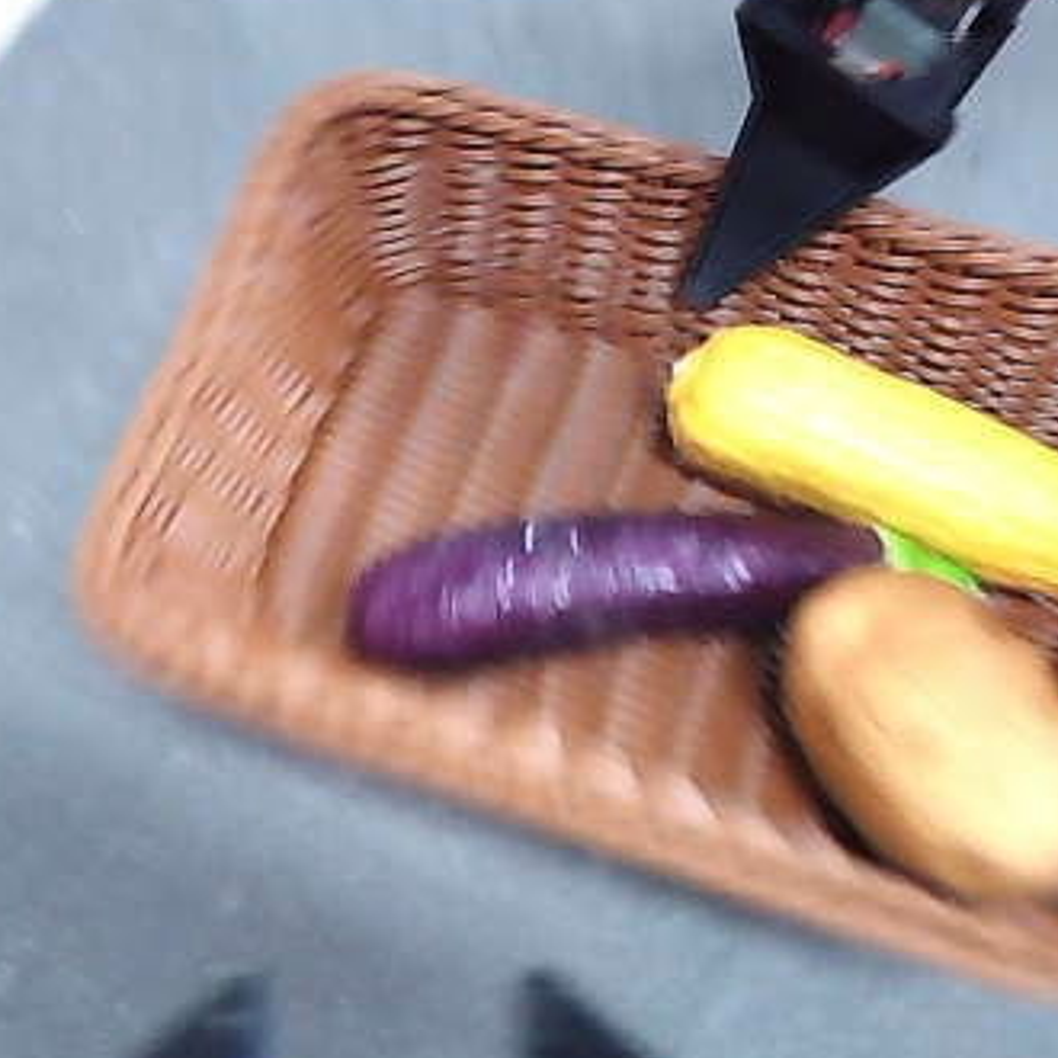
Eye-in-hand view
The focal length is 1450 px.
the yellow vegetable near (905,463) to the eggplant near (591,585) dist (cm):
10
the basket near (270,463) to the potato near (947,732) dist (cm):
23
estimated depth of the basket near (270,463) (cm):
50
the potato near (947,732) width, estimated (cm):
7
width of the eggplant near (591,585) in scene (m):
0.04
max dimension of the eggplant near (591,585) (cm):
16
